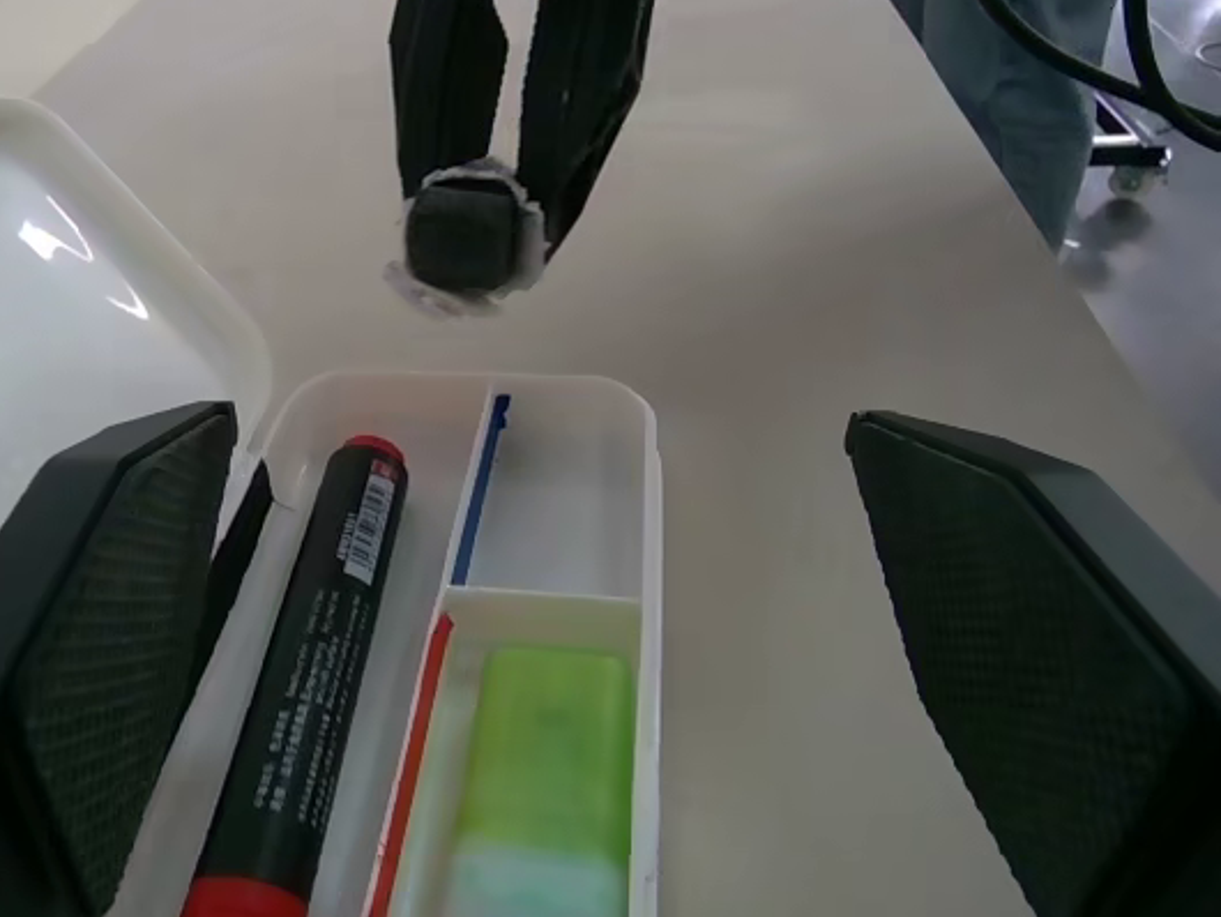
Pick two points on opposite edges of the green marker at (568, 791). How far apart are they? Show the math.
True size ≈ 2.6 cm
Edge pixels: (466, 786), (629, 794)
Apparent size = √((629 - 466)² + (794 - 786)²) = 163 px
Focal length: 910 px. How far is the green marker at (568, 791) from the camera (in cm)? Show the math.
Distance from the camera = focal length · true size / apparent size = 910 · 2.6 / 163 = 14.5 cm
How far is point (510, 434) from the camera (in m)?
0.216
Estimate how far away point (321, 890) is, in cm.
14.4
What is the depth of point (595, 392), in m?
0.209
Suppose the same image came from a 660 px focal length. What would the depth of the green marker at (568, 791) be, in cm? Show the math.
Distance from the camera = focal length · true size / apparent size = 660 · 2.6 / 163 = 10.5 cm
